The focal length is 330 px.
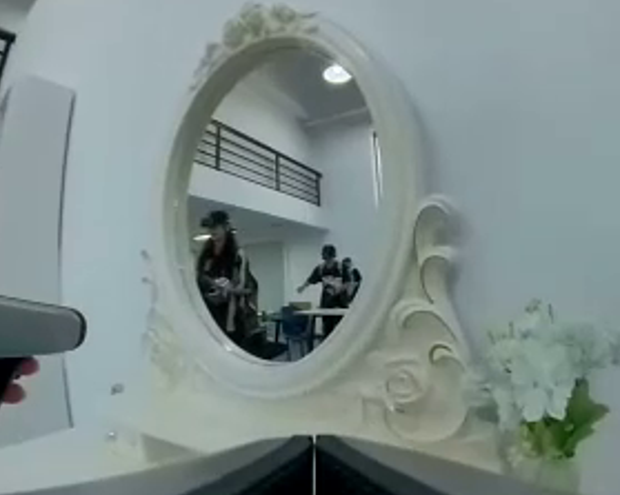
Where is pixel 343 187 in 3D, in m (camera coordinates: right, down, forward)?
(0.052, -0.093, 0.517)

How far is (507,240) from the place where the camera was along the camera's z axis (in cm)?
38.0

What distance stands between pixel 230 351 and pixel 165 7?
3.080 feet

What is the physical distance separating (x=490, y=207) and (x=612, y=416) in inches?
11.47

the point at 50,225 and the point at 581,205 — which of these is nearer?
the point at 581,205

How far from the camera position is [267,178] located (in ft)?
1.996

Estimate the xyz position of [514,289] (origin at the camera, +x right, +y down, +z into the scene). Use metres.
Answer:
(0.249, 0.049, 0.371)

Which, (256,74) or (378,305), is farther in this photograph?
(256,74)

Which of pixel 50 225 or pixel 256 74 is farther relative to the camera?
pixel 50 225

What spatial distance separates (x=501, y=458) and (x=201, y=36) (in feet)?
3.169

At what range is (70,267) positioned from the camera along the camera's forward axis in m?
1.004

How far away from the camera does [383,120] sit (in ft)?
1.434

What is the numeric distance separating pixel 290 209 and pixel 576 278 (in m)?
0.436

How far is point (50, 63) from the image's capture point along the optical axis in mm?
1376

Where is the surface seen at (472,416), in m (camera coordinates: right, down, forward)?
(0.198, 0.204, 0.358)

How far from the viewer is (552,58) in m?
0.365

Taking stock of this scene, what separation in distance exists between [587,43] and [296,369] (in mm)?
625

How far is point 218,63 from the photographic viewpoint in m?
0.614

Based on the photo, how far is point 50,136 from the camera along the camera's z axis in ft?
3.433

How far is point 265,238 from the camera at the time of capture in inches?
23.65

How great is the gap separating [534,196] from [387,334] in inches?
10.01

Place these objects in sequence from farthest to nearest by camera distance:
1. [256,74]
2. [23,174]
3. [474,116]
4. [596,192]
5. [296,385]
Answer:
[23,174]
[256,74]
[296,385]
[474,116]
[596,192]

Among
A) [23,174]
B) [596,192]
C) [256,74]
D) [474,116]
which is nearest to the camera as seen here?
[596,192]
